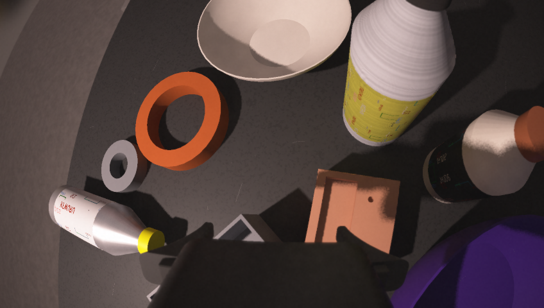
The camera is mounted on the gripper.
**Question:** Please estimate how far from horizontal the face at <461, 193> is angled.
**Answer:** 90°

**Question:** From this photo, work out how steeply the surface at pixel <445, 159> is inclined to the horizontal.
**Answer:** 90°

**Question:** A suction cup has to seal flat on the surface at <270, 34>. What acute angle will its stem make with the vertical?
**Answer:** 0°

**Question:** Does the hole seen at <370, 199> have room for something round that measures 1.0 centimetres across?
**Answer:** no

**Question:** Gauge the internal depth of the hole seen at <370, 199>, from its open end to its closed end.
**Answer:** 0.4 centimetres

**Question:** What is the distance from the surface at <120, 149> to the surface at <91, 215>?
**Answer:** 8.9 centimetres

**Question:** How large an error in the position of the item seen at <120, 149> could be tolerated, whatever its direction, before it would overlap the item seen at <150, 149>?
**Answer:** 0.8 centimetres

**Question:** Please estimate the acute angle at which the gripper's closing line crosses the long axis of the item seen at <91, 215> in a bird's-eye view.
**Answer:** 8°

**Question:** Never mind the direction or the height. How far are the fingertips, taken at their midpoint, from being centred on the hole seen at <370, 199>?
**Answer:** 6.9 centimetres

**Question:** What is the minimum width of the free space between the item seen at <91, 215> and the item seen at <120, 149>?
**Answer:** 1.2 centimetres

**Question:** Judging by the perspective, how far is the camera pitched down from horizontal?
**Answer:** 72°

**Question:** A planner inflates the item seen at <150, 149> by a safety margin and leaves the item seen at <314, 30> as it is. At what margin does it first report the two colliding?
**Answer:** 2.3 centimetres

